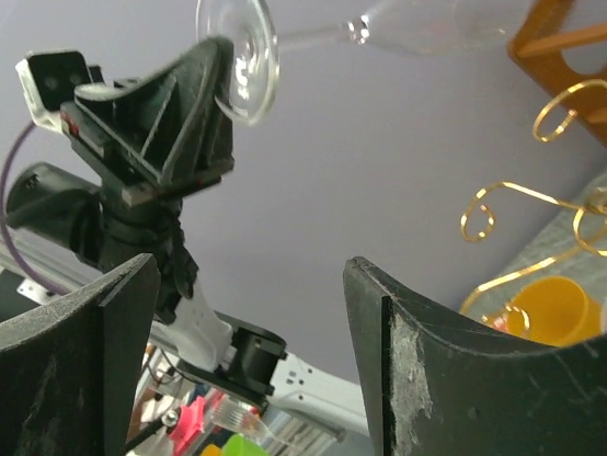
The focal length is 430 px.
Operator: Camera view: the thin stem at pixel column 345, row 32 left or right of the gripper? Tell me briefly.
Robot: Right.
Operator: Please tell me the depth of the thin stem at pixel column 345, row 32 as seen from the camera. I need it in mm. Roughly is fine. Answer in a sentence.
Robot: I'd say 240 mm.
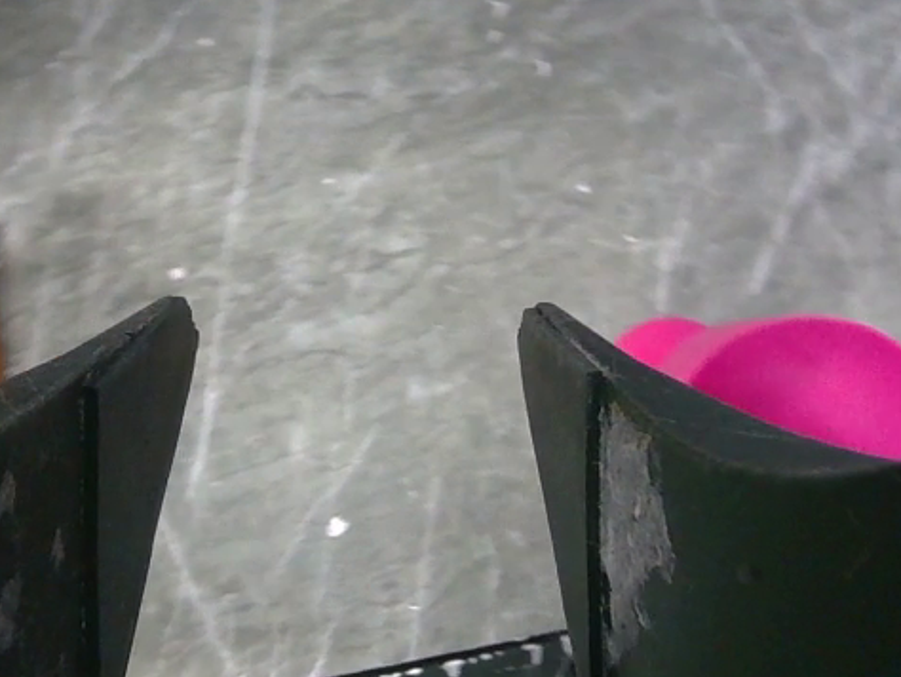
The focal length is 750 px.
Operator: Camera view: the pink bowl at pixel column 833, row 381 left or right of the gripper? Tell me briefly.
Robot: Right.
Operator: Please tell me the depth of the pink bowl at pixel column 833, row 381 as seen from the camera. I need it in mm. Roughly is fine. Answer in a sentence.
Robot: I'd say 227 mm.
